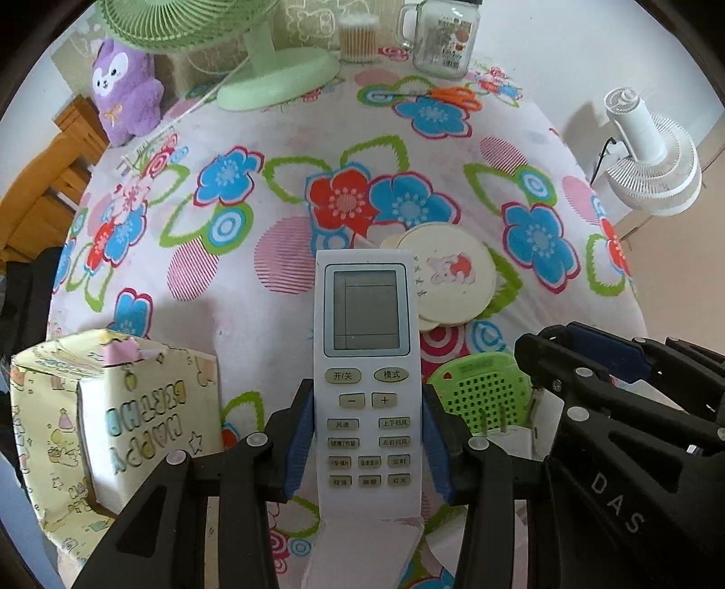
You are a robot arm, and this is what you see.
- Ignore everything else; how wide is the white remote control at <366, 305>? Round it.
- around 4 cm
